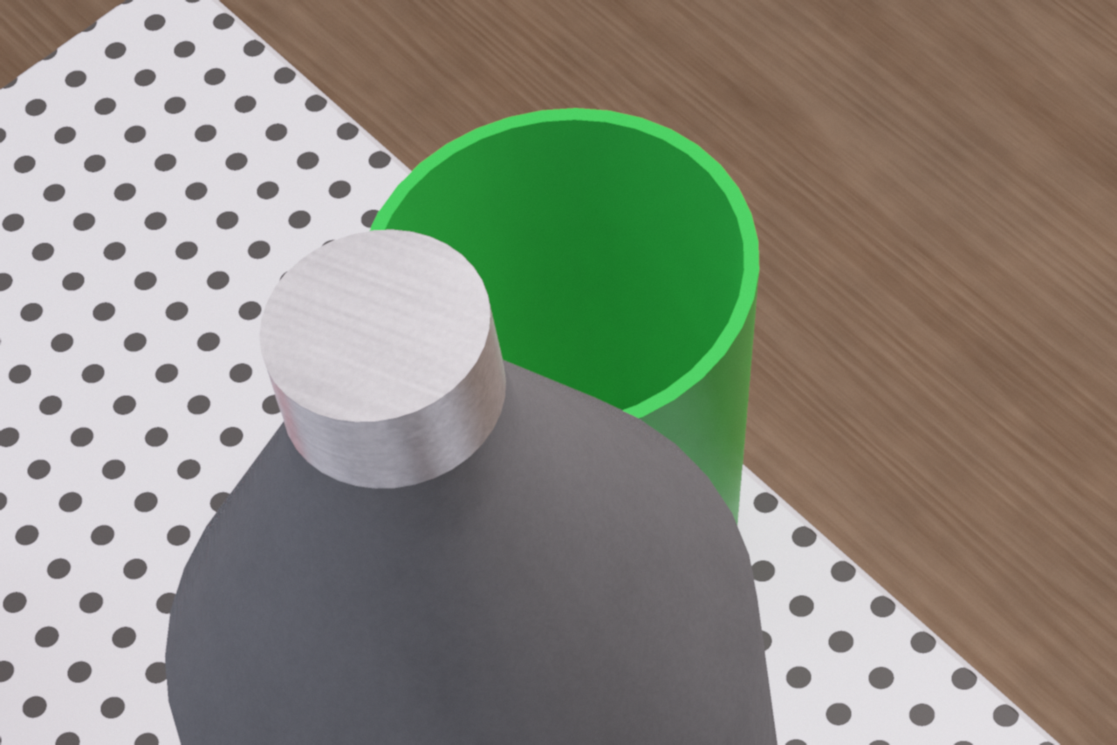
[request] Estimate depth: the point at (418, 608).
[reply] 0.468 meters
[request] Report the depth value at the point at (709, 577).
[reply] 0.502 meters
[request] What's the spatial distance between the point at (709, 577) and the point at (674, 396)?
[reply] 0.188 meters
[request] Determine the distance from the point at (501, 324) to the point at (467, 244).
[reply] 0.029 meters
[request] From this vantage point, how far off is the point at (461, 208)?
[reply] 0.739 meters
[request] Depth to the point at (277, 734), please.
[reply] 0.488 meters
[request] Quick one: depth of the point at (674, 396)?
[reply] 0.688 meters
